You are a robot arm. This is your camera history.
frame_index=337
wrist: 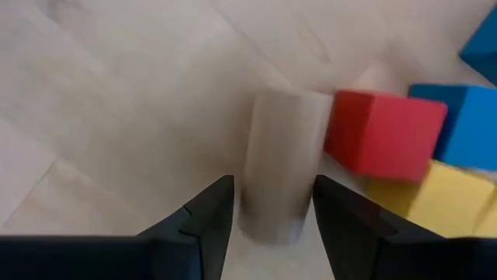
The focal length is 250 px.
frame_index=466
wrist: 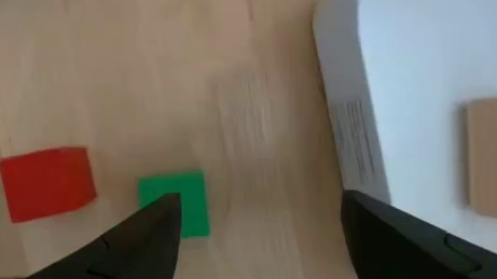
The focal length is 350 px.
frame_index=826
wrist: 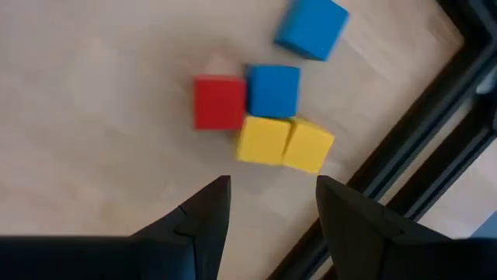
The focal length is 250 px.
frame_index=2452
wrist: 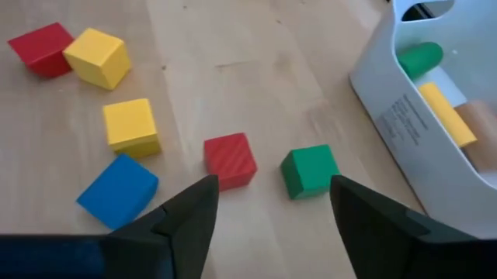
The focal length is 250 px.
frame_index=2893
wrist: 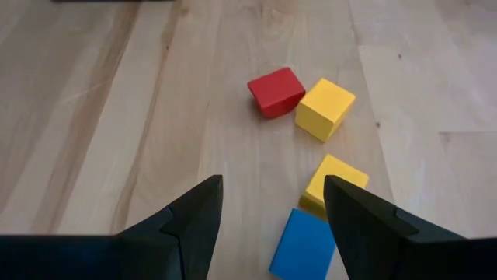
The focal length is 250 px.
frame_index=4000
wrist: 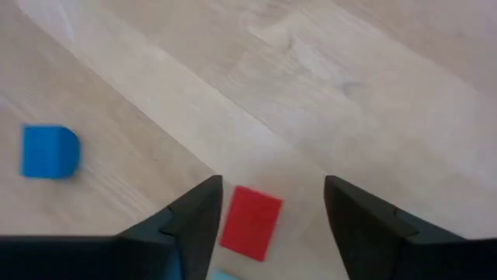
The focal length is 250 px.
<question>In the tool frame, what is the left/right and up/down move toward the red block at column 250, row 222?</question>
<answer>0.010 m to the left and 0.040 m down, roughly.</answer>
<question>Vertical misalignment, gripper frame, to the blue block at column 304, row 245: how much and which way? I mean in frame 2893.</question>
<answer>Nudge it 0.050 m down.</answer>
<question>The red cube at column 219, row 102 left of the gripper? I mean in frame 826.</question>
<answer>yes</answer>
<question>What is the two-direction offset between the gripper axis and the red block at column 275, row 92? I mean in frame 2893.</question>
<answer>Slide 0.010 m to the right and 0.023 m up.</answer>
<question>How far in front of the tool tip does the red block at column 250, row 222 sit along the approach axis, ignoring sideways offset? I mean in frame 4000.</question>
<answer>Around 0.026 m to go.</answer>
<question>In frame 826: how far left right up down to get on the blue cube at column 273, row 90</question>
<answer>Go 0.004 m to the right and 0.031 m up.</answer>
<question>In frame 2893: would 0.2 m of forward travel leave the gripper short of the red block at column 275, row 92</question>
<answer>no</answer>
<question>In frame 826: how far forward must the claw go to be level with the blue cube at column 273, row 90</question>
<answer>About 0.056 m, forward only.</answer>
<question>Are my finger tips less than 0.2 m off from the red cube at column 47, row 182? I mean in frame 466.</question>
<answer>yes</answer>
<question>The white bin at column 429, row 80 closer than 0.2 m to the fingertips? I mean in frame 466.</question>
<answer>yes</answer>
